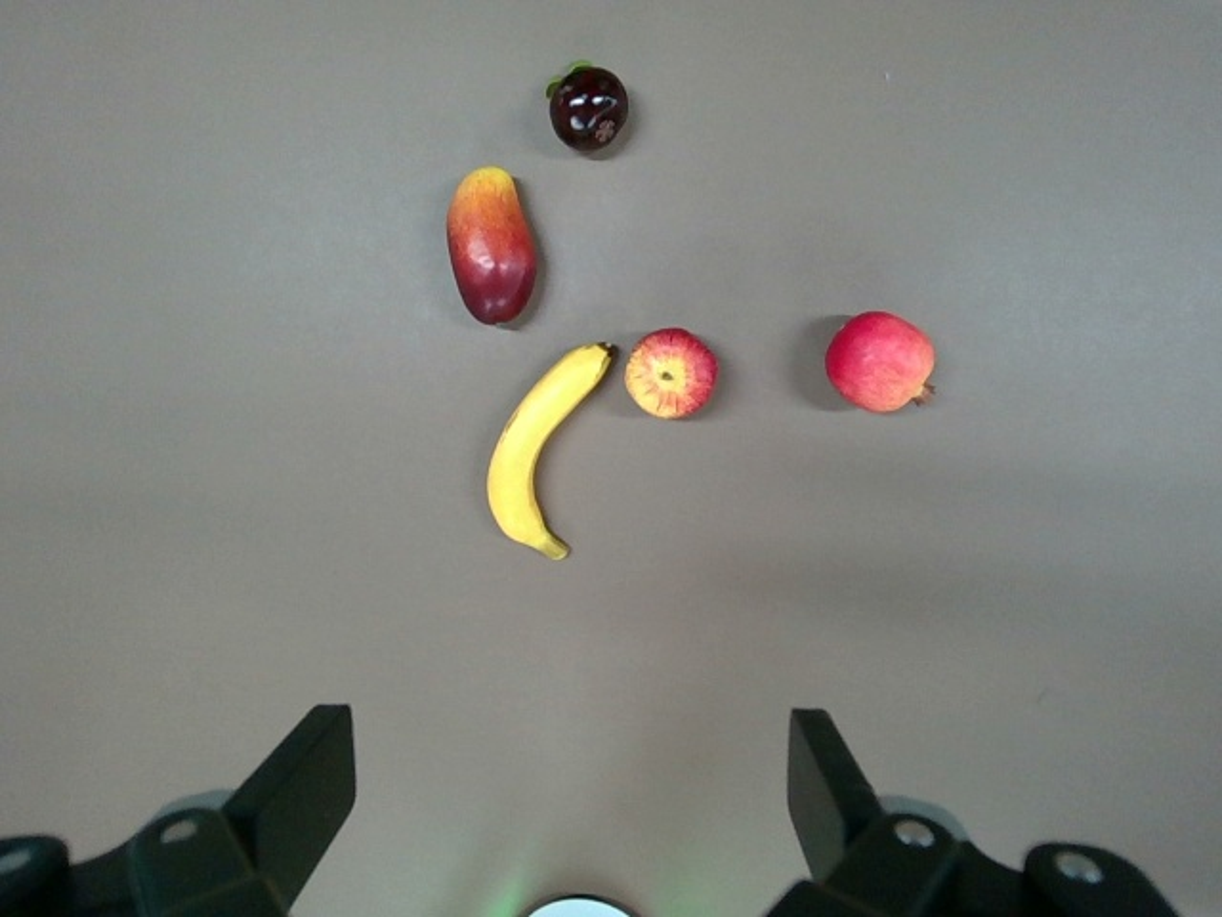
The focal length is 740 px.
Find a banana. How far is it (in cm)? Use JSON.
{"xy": [537, 447], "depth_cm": 62.3}
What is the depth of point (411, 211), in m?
0.63
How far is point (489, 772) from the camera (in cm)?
70.9
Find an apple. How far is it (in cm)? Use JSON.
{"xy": [671, 373], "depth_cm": 56.8}
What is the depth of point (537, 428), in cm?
61.3
